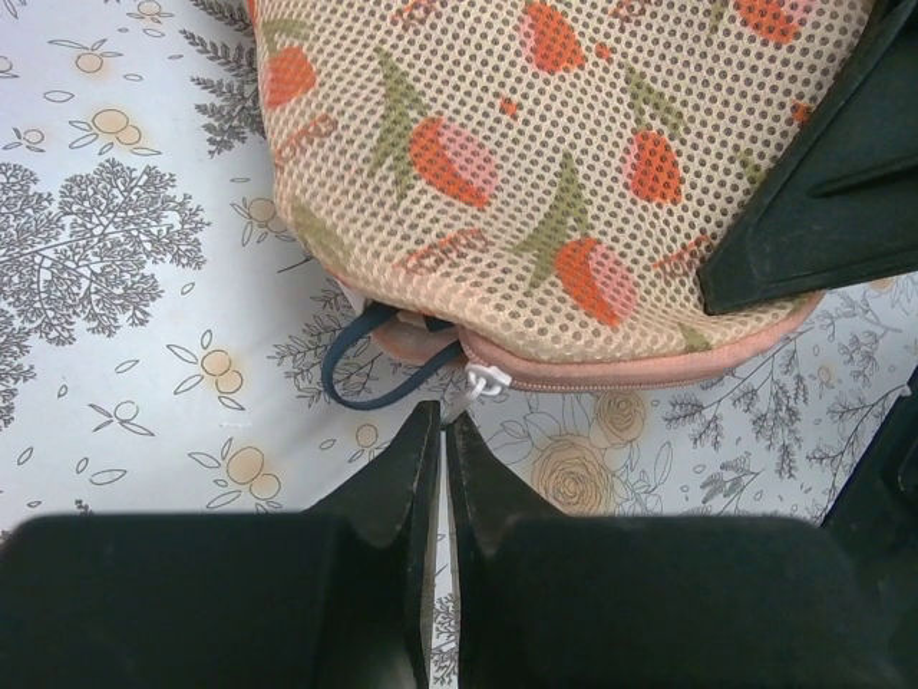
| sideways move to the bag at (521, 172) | Right: 19 mm |
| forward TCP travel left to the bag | 40 mm |
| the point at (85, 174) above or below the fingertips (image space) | Above |
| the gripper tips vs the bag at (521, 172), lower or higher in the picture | Lower |
